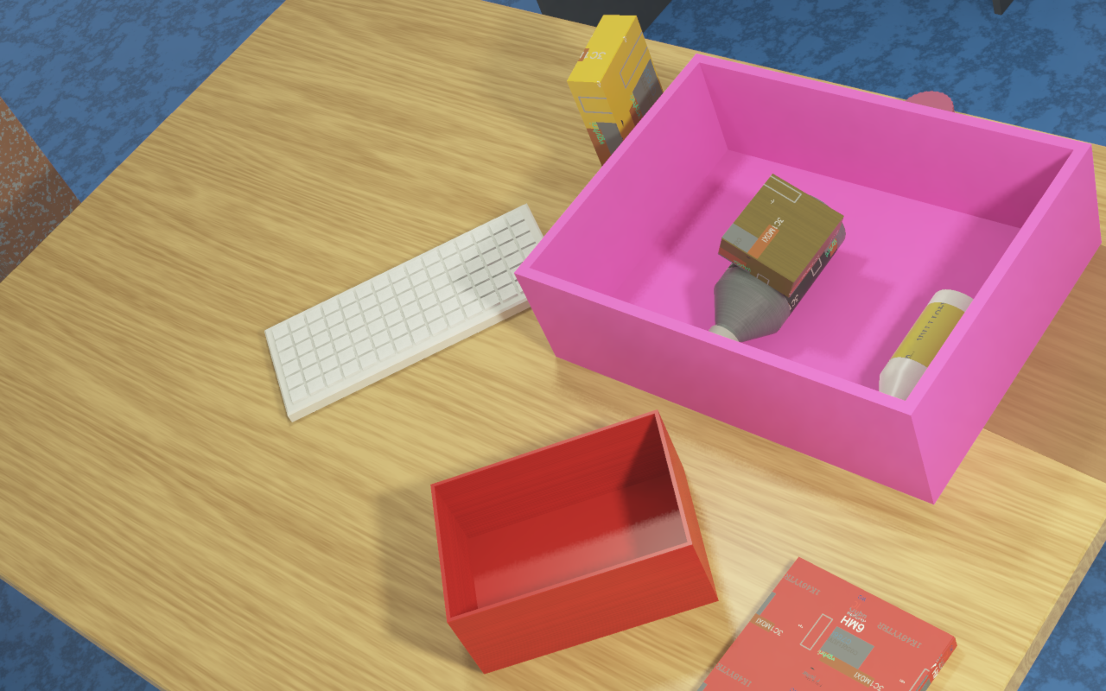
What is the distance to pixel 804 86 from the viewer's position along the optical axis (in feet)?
4.806

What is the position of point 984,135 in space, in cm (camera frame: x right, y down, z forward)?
(36.7, -17.9, 136.5)

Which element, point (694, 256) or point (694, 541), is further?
point (694, 256)

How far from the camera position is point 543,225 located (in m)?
1.637

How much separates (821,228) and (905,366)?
0.157m

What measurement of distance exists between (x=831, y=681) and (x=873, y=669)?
3.2cm

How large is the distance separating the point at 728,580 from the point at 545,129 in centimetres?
62.7

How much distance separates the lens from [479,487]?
1.357 metres

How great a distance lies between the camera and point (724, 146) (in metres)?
1.611

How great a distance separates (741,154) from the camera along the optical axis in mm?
1607

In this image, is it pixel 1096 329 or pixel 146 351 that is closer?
pixel 1096 329

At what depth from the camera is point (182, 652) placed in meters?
1.430

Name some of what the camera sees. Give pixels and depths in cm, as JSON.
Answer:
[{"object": "keyboard", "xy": [403, 314], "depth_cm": 159.9}]

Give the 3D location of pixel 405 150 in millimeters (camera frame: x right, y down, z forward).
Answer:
(-164, -217, 1789)

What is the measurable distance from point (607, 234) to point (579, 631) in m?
0.398

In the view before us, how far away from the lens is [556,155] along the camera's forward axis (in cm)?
170.2

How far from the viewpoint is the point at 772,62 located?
288.2 centimetres

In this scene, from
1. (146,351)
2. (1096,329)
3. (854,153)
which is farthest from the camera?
(146,351)
